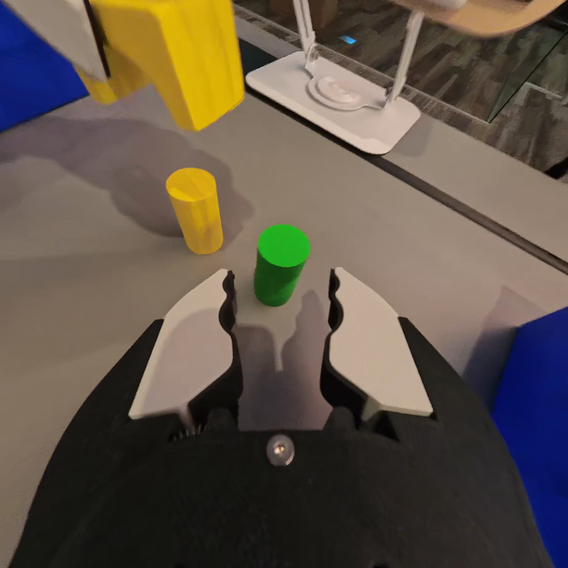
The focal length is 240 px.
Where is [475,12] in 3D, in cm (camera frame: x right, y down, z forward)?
(14.3, -20.3, 17.8)

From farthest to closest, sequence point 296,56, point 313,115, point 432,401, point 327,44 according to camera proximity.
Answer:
point 327,44, point 296,56, point 313,115, point 432,401

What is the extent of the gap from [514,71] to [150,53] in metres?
4.342

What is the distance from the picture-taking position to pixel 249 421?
14.9cm

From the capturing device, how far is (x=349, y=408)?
2.72 inches

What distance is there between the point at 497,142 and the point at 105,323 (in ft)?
8.789

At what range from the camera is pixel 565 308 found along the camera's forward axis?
0.176 meters

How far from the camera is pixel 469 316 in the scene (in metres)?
0.208

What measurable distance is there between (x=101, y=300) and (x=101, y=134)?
0.191 m

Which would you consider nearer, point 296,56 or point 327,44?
point 296,56

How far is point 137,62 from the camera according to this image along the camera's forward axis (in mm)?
76

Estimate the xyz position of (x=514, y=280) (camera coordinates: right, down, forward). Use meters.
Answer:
(0.227, -0.004, 0.235)

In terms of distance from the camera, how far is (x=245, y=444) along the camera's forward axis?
51mm

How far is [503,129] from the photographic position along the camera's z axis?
1.957 m

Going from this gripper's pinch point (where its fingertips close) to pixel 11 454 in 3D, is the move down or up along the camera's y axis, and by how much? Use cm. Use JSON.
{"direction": "down", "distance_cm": 9.7}

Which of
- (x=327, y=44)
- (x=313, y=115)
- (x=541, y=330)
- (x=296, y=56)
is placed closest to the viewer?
(x=541, y=330)

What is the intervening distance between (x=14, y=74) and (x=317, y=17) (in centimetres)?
326.4

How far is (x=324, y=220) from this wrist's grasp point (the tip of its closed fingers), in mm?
114

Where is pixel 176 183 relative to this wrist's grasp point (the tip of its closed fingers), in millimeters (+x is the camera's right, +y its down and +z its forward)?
(-66, -57, 6)

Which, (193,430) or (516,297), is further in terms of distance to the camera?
(516,297)

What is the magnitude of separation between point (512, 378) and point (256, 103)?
1.289ft

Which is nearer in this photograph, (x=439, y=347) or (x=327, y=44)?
(x=439, y=347)

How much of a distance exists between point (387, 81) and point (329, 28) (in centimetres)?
107.2

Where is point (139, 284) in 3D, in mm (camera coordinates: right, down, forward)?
(-109, 0, 179)

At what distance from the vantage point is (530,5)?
165mm

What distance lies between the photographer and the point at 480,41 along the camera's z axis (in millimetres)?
3025

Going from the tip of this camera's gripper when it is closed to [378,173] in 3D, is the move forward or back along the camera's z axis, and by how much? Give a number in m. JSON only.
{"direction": "forward", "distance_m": 0.137}
